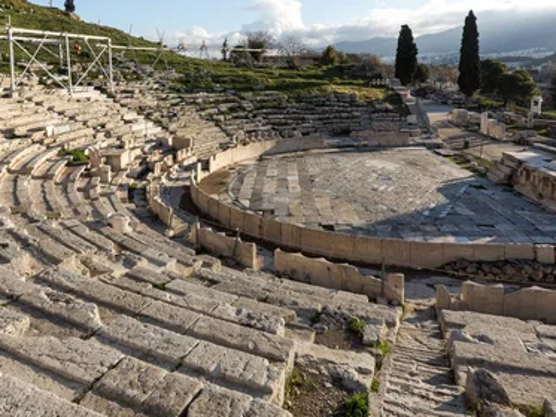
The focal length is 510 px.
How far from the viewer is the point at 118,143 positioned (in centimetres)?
2369

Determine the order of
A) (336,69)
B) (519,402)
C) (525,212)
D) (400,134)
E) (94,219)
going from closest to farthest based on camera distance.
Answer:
(519,402) → (94,219) → (525,212) → (400,134) → (336,69)

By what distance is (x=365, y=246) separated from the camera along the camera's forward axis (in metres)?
12.9

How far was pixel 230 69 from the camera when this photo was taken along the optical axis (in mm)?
50523

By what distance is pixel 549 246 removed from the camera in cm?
1263

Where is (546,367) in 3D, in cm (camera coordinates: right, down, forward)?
(319, 188, 601)

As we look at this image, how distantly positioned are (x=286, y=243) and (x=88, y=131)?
44.5 ft

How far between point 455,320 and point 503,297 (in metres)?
1.93

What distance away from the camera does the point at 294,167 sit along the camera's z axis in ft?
80.6

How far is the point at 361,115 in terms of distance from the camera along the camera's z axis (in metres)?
37.0

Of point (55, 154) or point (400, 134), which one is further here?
point (400, 134)

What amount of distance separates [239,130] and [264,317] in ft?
84.0

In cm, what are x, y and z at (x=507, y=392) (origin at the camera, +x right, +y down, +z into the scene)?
(239, 192, 527)

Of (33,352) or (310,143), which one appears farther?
(310,143)

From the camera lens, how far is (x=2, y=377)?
3546 mm

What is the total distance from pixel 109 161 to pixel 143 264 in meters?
12.2

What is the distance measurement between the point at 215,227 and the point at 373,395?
11375mm

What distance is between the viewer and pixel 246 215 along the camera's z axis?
14.9 meters

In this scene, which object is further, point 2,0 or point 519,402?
point 2,0

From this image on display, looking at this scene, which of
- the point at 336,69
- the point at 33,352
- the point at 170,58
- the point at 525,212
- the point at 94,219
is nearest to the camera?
the point at 33,352

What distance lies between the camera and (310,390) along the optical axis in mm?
4793

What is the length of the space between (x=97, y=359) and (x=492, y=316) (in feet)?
21.8

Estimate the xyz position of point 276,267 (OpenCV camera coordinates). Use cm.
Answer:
(-3, 131, 1142)
